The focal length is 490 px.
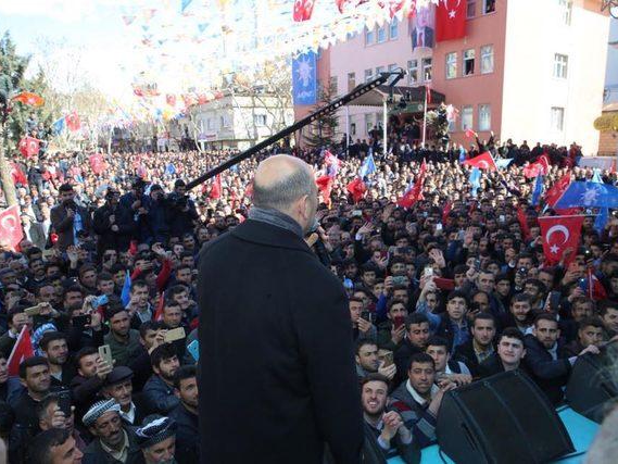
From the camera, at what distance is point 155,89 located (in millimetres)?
34067

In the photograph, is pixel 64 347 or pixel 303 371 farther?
pixel 64 347

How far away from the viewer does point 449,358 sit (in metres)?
4.42

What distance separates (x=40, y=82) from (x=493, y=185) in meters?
23.2

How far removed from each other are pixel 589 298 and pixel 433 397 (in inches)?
116

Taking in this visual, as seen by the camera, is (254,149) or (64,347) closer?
(64,347)

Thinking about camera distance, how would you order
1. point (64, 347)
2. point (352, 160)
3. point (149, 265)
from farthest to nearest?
point (352, 160), point (149, 265), point (64, 347)

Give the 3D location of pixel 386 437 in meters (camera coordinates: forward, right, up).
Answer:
(2.92, 0.46, -1.22)

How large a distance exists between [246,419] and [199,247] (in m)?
8.02

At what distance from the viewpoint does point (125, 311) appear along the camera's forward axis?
5036 millimetres

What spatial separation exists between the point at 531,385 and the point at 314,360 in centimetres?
193

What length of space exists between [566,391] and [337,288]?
2748mm

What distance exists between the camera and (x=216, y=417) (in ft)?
5.29

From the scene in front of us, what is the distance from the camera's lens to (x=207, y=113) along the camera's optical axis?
5666 cm

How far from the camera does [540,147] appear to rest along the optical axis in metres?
19.8

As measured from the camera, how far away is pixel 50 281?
6.41 meters

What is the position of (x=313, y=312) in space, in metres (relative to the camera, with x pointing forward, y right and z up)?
(1.45, 0.01, -0.24)

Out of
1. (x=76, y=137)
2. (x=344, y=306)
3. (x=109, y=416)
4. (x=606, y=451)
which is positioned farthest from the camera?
(x=76, y=137)

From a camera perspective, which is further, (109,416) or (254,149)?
(254,149)

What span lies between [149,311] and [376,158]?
56.1 ft

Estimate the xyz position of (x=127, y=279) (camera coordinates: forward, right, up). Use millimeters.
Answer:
(6346, -2347, -619)

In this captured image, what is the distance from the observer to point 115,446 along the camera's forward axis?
3220 millimetres

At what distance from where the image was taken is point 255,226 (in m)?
1.59
